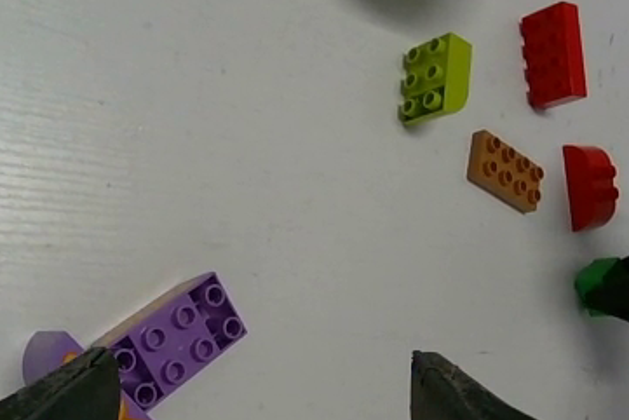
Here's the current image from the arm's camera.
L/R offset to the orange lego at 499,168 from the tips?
Right 13.9 cm
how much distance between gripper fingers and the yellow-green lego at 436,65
Around 28.1 cm
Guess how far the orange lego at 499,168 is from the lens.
Around 43.4 cm
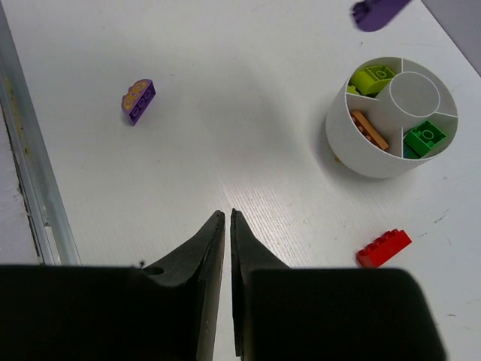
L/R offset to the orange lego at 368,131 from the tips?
Right 16.7 cm
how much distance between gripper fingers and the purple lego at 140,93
Around 32.0 cm
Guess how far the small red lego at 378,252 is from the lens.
Around 37.0 cm
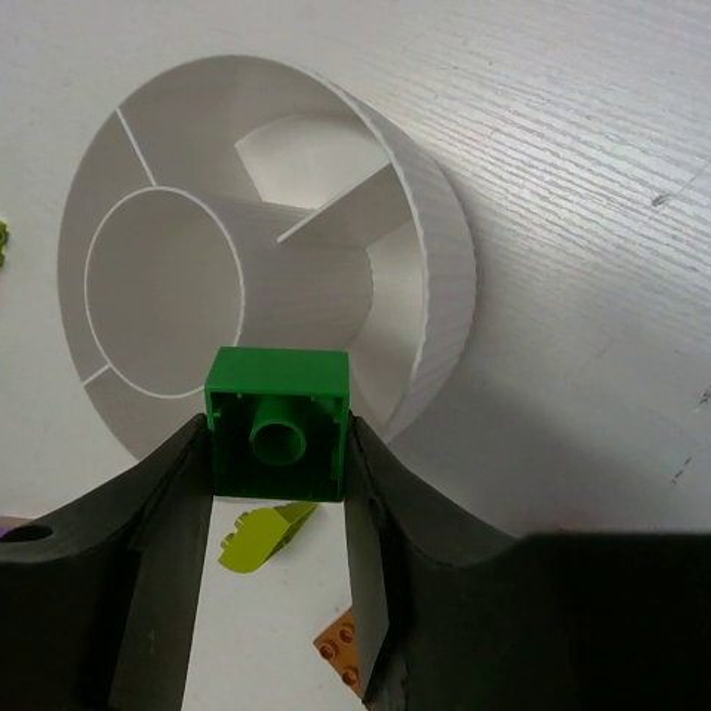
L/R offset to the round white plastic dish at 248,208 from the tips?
Left 1.1 cm
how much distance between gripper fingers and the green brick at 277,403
Around 1.8 cm
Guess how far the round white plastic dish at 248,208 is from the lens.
Around 17.4 cm
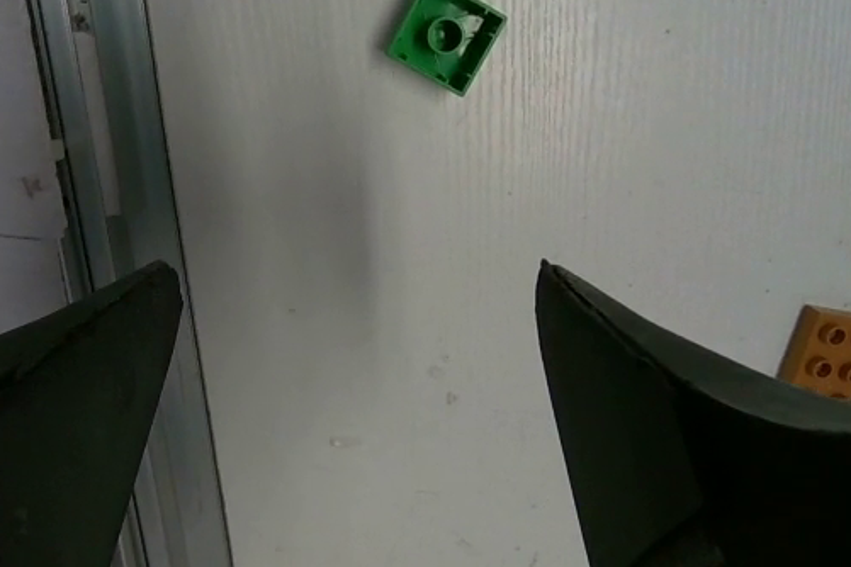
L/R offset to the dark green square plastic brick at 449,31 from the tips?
Right 2.9 cm
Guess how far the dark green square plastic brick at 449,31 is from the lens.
Around 23.9 cm
